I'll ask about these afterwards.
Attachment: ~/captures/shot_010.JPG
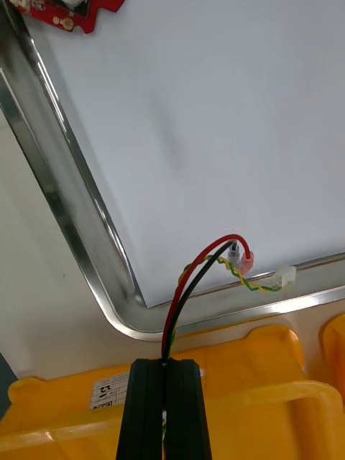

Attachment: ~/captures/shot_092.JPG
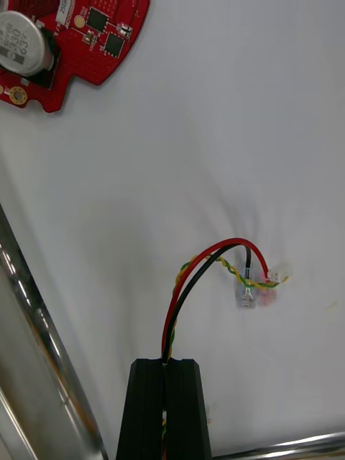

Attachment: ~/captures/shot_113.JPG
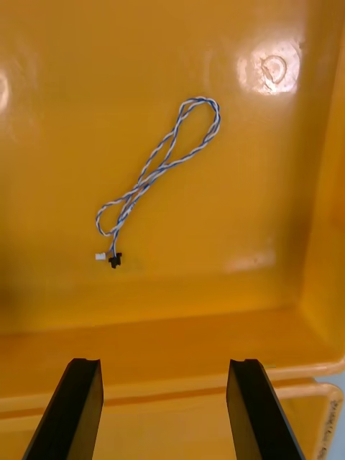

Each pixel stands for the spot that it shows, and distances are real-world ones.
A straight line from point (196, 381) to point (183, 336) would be 4.5 centimetres long.
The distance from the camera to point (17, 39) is 17.9 centimetres.
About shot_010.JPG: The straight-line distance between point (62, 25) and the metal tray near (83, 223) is 12.2 centimetres.
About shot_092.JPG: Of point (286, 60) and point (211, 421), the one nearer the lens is point (286, 60).
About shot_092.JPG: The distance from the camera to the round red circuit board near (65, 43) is 9.8 centimetres.
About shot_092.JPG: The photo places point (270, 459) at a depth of 15.8 centimetres.
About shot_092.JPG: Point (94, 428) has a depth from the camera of 15.7 centimetres.
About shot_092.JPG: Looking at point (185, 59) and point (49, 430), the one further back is point (49, 430).
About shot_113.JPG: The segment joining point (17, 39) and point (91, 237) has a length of 14.4 centimetres.
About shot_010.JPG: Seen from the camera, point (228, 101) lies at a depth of 18.4 centimetres.
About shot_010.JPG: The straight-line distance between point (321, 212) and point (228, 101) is 10.5 centimetres.
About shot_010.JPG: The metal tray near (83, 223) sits 19.8 centimetres from the camera.
